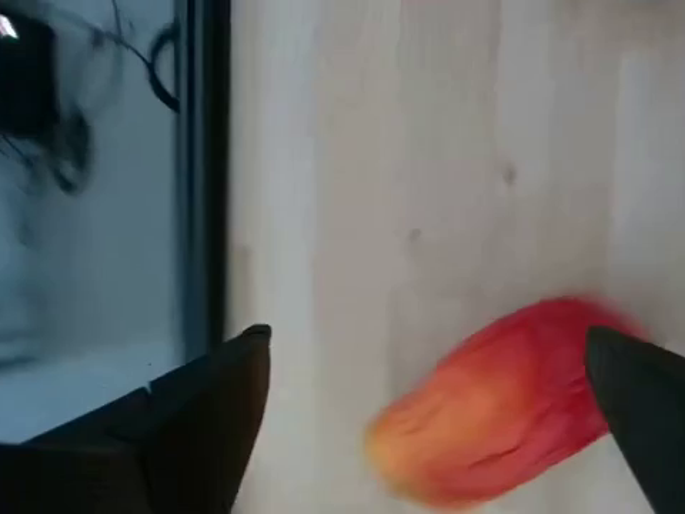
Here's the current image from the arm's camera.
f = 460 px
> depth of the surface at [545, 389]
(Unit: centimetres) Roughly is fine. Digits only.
14
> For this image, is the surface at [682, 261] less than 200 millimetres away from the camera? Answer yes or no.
yes
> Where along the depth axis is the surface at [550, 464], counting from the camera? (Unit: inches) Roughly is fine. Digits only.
6
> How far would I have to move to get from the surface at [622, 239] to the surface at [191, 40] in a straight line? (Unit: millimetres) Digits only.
248
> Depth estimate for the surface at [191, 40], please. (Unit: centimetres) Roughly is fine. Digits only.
27
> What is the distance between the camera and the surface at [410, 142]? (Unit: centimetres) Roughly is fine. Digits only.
21
